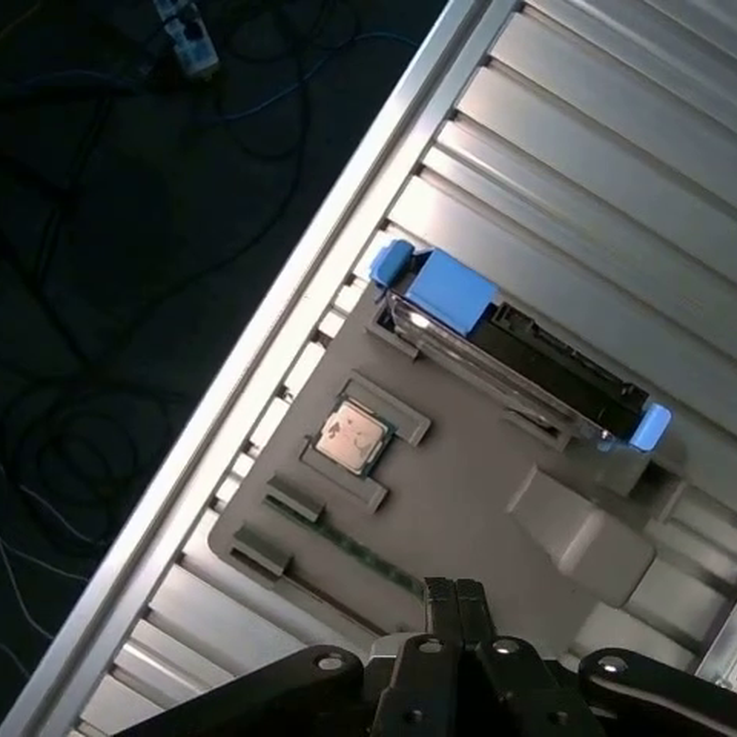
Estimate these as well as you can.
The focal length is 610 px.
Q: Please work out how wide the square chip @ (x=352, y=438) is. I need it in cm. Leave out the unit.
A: 3.6
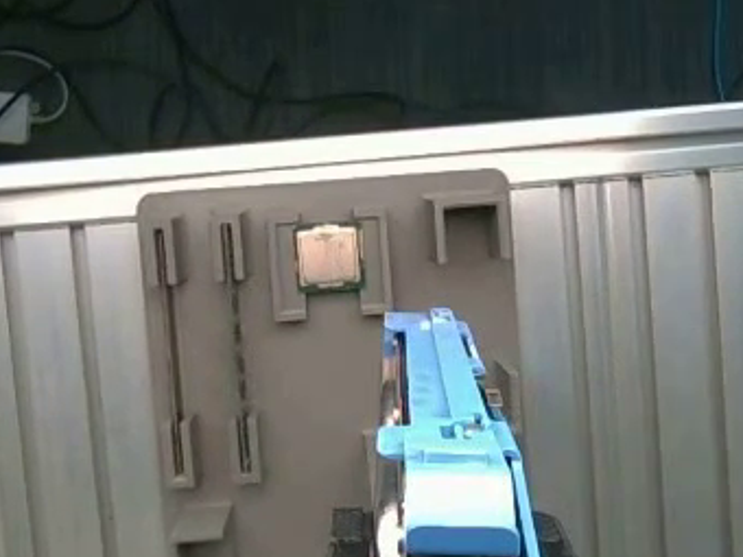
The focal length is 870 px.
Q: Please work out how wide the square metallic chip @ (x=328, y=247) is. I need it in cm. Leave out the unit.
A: 3.4
